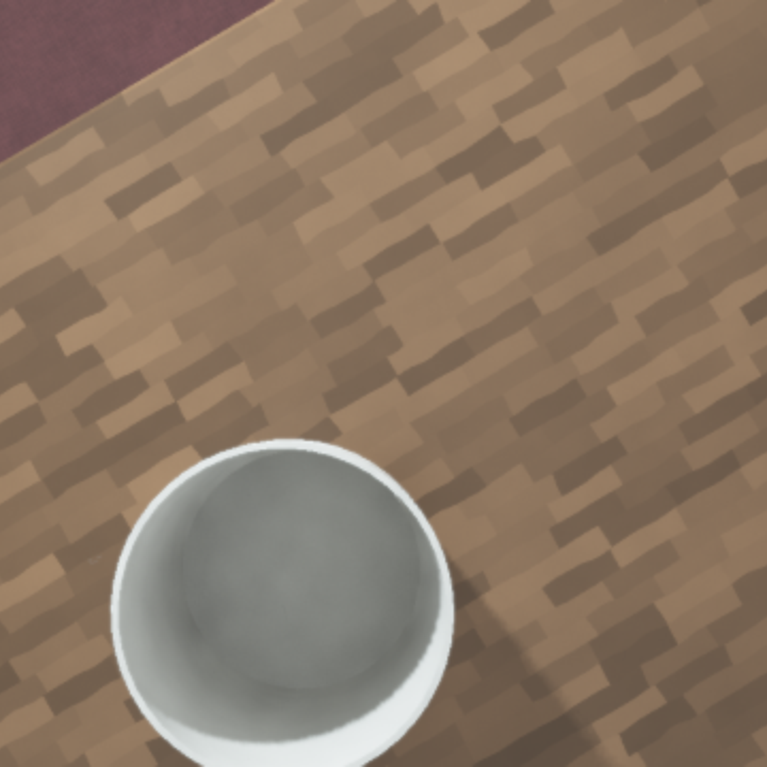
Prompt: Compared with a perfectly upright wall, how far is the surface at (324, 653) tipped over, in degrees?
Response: 90°

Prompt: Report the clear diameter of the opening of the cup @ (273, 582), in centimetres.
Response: 8.9 cm

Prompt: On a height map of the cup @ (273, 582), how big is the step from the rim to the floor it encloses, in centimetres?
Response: 9.0 cm

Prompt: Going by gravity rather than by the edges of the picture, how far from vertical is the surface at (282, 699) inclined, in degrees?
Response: 4°

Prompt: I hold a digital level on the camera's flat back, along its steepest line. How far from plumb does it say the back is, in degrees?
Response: 89°

